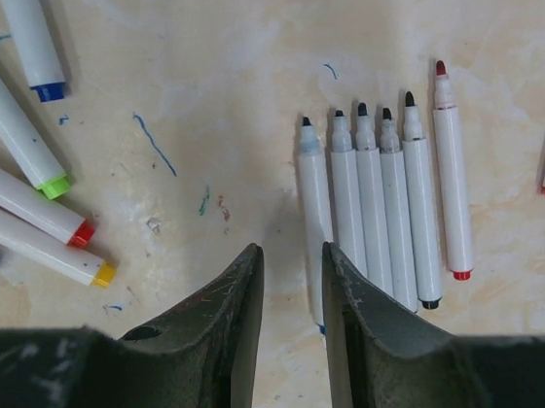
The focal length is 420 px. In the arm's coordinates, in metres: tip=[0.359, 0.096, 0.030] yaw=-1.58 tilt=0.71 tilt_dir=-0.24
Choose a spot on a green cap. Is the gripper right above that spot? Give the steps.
Green cap: pixel (55, 187)
Going straight down, the gripper lands at: (287, 243)
Offset right in the picture ~ -0.076 m
Offset up in the picture ~ 0.025 m
Picture right, in the arm's axes = (cos(yaw), sin(yaw)) = (cos(-1.58), sin(-1.58)) = (-0.009, -1.000)
Picture up, in the arm's axes = (-sin(yaw), cos(yaw)) = (1.000, -0.009)
Move = offset right * picture right + offset up * picture up = -0.076 * (-0.009, -1.000) + 0.025 * (1.000, -0.009) = (0.026, 0.076) m
Target = tip + move = (0.359, 0.096) + (0.026, 0.076) = (0.385, 0.172) m
Length of the move = sqrt(0.026**2 + 0.076**2) = 0.080 m
Lined up (within 0.02 m)? 0.080 >= 0.02, so no
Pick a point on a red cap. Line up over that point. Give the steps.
Red cap: pixel (84, 233)
Going straight down, the gripper lands at: (287, 243)
Offset right in the picture ~ -0.069 m
Offset up in the picture ~ 0.009 m
Picture right, in the arm's axes = (cos(yaw), sin(yaw)) = (cos(-1.58), sin(-1.58)) = (-0.009, -1.000)
Picture up, in the arm's axes = (-sin(yaw), cos(yaw)) = (1.000, -0.009)
Move = offset right * picture right + offset up * picture up = -0.069 * (-0.009, -1.000) + 0.009 * (1.000, -0.009) = (0.010, 0.069) m
Target = tip + move = (0.359, 0.096) + (0.010, 0.069) = (0.369, 0.165) m
Length of the move = sqrt(0.010**2 + 0.069**2) = 0.070 m
Lined up before the move (within 0.02 m)? 0.070 >= 0.02, so no
